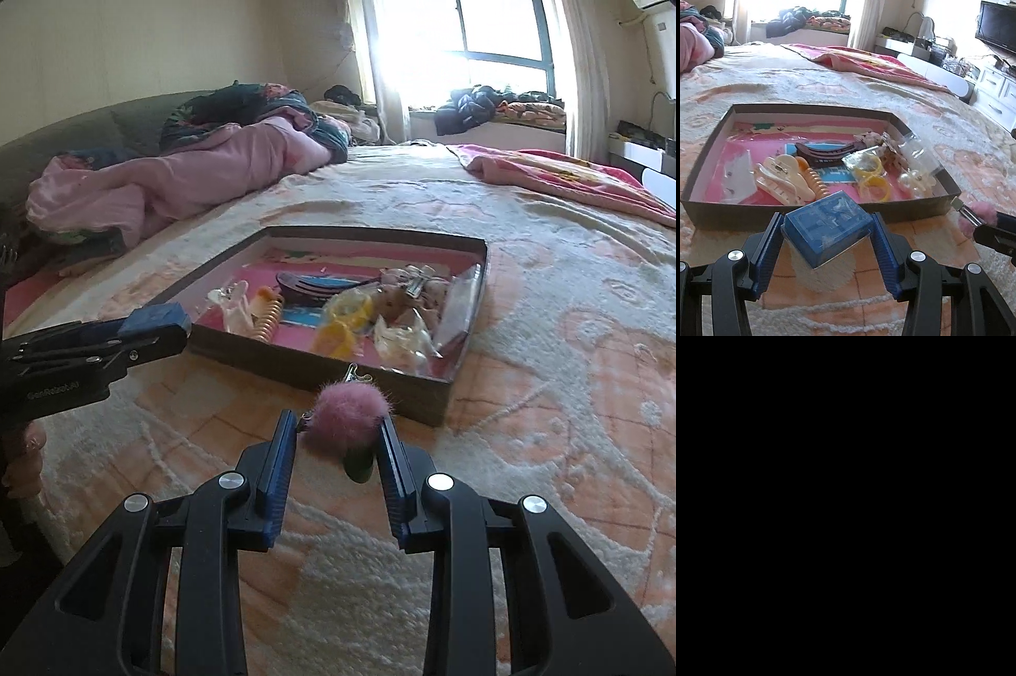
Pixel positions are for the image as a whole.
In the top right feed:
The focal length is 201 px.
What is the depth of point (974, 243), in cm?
18.1
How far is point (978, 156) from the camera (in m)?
0.384
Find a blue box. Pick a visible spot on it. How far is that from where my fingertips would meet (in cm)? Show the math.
Where the fingertips would meet: at (825, 221), depth ≈ 13.1 cm
Blue box: at (826, 229), depth ≈ 9.9 cm
Ahead = object depth − fingertip depth = 9.9 − 13.1 = -3.2 cm
Right of the fingertips ≈ 0.1 cm
Down from the fingertips ≈ -0.5 cm
Total distance = √(ahead² + right² + down²) = √((-3.2)² + 0.1² + (-0.5)²) = 3.2 cm
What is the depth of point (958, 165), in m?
0.331
